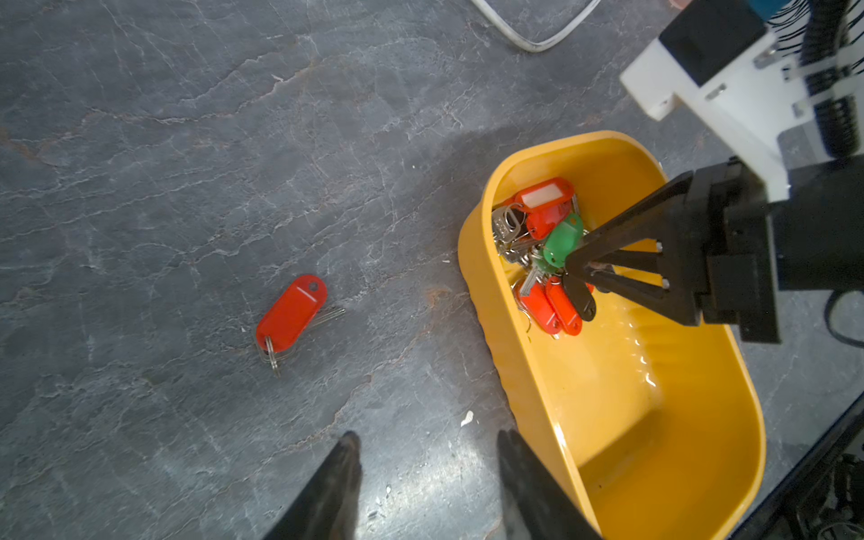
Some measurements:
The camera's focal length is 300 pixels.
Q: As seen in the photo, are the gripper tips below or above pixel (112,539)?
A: Above.
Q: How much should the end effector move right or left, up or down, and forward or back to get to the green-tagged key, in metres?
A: Right: 0.108 meters, up: 0.003 meters and forward: 0.164 meters.
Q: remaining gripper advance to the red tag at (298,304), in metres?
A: 0.095 meters.
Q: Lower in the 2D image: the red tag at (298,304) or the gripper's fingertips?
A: The gripper's fingertips.
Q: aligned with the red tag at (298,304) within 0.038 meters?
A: No.
